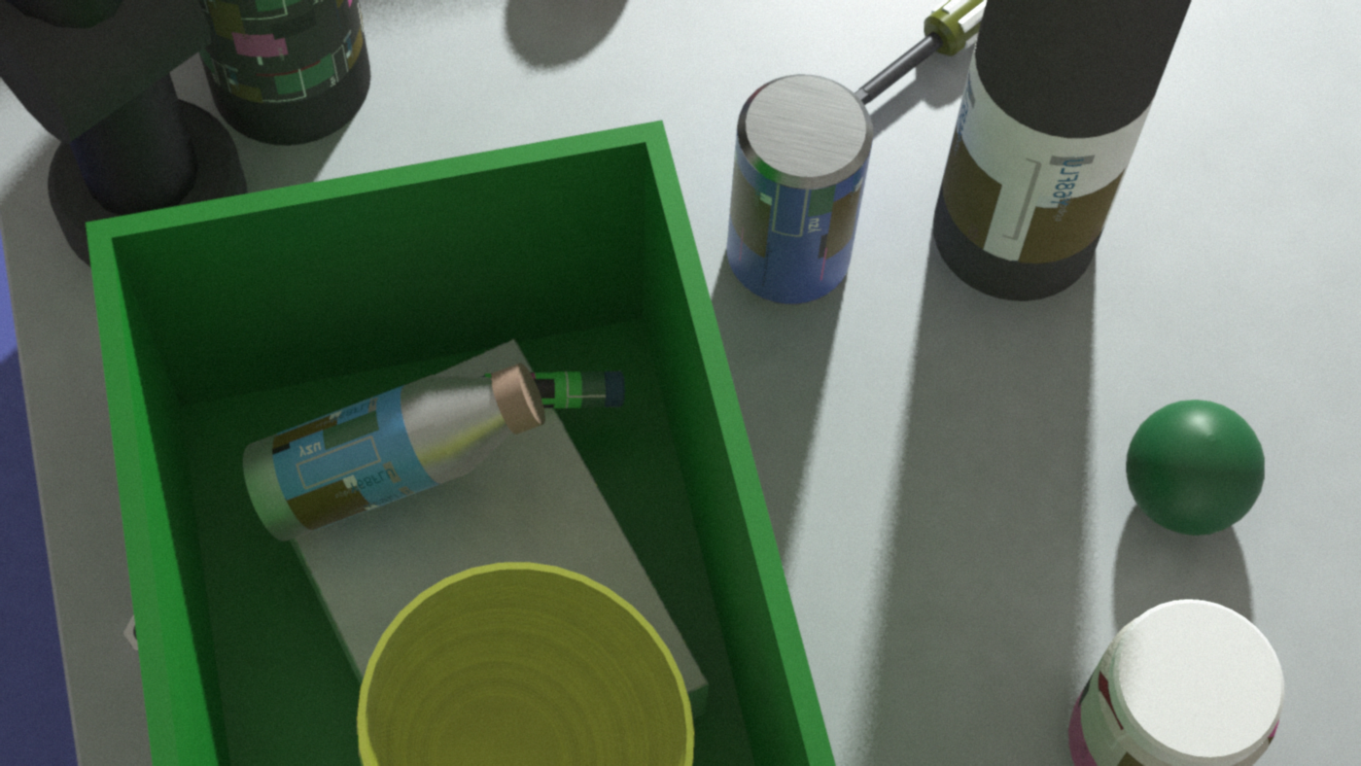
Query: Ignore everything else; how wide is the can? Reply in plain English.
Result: The can is roughly 6.4 cm across.
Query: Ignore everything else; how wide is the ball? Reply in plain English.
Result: The ball is roughly 6.5 cm across.
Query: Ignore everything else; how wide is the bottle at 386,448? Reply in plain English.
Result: The bottle at 386,448 is roughly 4.7 cm across.
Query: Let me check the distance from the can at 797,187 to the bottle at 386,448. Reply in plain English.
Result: In the real scene, the can at 797,187 and the bottle at 386,448 are separated by 23.2 cm, point to point.
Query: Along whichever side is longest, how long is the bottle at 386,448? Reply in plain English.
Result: The length of the bottle at 386,448 is about 13.9 cm.
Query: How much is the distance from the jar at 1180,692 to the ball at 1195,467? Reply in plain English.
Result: The direct distance between the jar at 1180,692 and the ball at 1195,467 works out to 13.2 cm.
